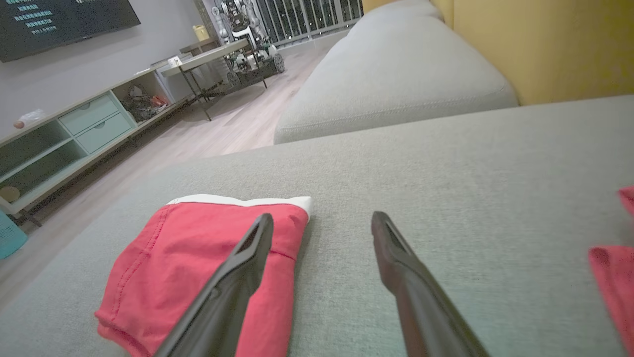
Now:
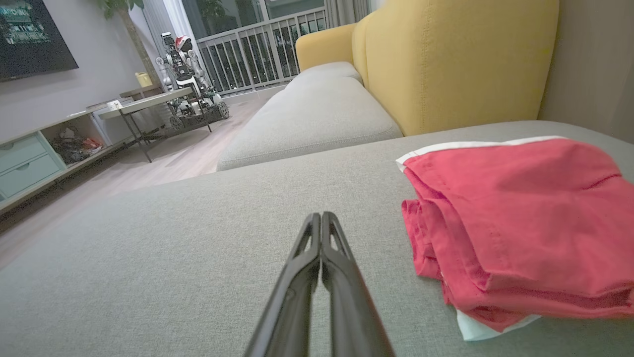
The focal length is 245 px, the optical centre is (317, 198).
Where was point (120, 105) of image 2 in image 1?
[180, 62]
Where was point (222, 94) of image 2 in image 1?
[277, 45]
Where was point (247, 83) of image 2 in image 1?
[303, 31]
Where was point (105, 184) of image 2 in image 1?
[171, 142]
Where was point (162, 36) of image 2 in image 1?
out of view
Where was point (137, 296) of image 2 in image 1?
hidden
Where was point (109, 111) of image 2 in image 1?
[170, 68]
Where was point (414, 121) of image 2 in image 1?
[543, 80]
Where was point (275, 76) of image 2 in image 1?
[333, 21]
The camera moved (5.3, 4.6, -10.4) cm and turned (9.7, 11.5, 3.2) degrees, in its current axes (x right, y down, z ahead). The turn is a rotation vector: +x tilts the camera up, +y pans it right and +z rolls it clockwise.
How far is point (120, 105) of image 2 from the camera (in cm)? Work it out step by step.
In image 1: (180, 62)
Lens distortion: small
Without the rotation = (180, 62) rotated by (-9.7, -11.5, -3.2) degrees = (114, 106)
Parallax in x = 114 - 120 = -6 px, too small to triangulate
Estimated depth ≈ 196.6 cm
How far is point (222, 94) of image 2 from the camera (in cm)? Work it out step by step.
In image 1: (277, 45)
Lens distortion: small
Without the rotation = (277, 45) rotated by (-9.7, -11.5, -3.2) degrees = (223, 95)
Parallax in x = 223 - 222 = 1 px, too small to triangulate
Estimated depth ≈ 417.5 cm
